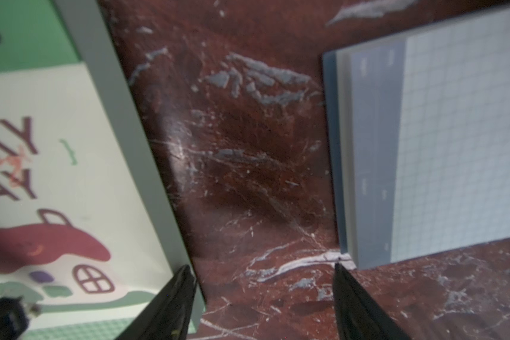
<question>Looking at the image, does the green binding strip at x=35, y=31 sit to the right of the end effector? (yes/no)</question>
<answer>no</answer>
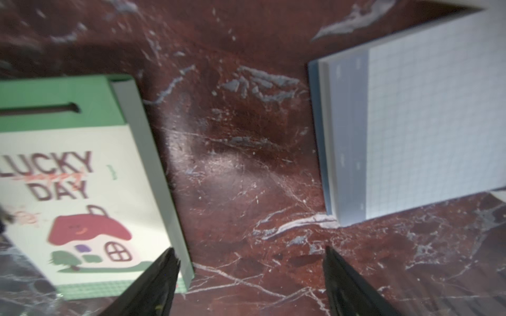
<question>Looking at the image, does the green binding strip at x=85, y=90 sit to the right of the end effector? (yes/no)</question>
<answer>no</answer>
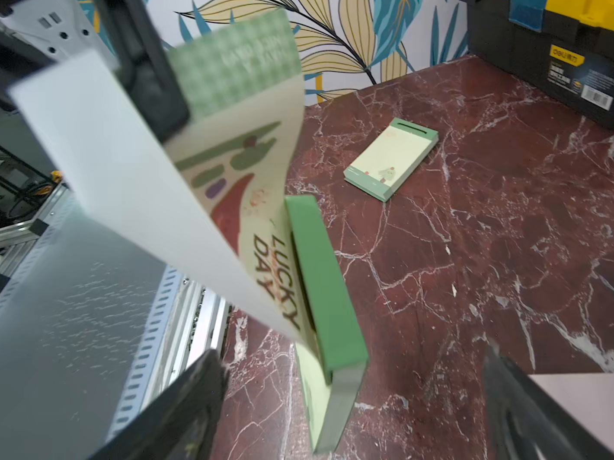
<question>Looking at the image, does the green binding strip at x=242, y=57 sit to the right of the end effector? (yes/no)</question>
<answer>no</answer>
